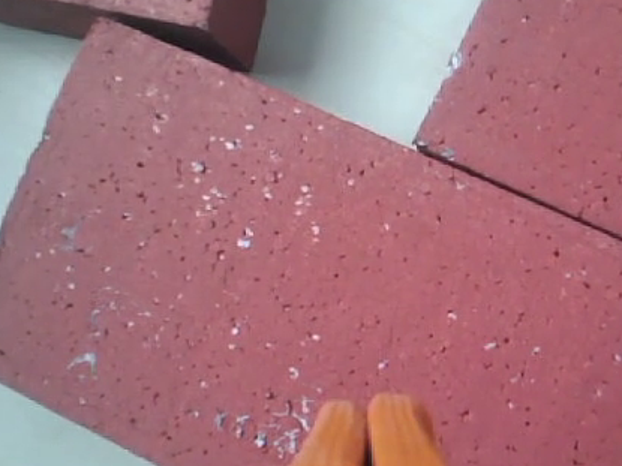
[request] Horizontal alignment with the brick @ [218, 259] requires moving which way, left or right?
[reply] left
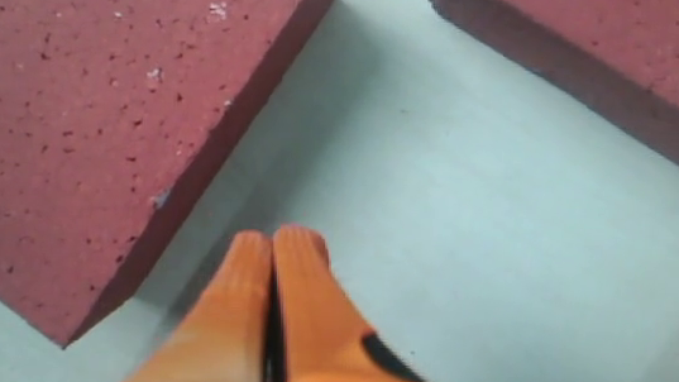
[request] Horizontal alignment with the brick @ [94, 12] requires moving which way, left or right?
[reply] left
